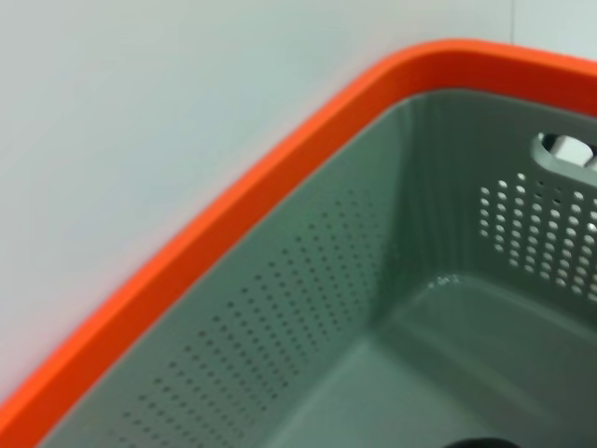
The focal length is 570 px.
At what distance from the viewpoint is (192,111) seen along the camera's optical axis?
0.235 metres

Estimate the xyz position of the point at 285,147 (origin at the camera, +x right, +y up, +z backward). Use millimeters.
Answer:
(-3, 38, -270)

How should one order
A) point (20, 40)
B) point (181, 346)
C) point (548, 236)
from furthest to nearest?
point (548, 236), point (181, 346), point (20, 40)

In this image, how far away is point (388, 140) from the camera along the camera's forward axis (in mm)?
311

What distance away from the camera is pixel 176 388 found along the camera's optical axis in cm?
28.9

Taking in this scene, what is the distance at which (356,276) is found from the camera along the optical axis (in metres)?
0.361

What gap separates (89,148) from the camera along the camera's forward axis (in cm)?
21.2

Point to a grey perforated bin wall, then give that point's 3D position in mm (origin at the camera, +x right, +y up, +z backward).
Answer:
(308,316), at (10, -54, -344)

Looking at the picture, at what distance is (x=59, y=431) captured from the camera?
0.246 meters

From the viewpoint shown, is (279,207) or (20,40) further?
(279,207)

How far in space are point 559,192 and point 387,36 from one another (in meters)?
0.122

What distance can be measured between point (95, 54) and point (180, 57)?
3.4cm

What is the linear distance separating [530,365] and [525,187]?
0.125 meters

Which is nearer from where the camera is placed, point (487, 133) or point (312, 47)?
point (312, 47)

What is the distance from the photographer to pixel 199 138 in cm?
24.3

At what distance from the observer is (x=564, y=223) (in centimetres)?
31.6

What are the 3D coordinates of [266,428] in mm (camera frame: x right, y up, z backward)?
(-17, -131, -371)

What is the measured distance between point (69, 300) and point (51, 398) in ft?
0.136
